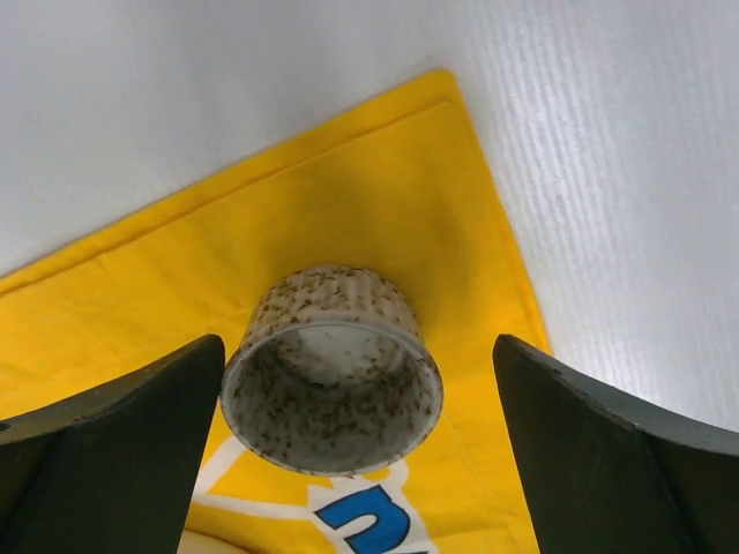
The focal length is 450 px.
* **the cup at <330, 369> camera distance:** 18.0 cm
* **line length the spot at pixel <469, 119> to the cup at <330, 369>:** 10.5 cm
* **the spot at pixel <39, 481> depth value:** 6.5 cm
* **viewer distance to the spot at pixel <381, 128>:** 14.2 cm
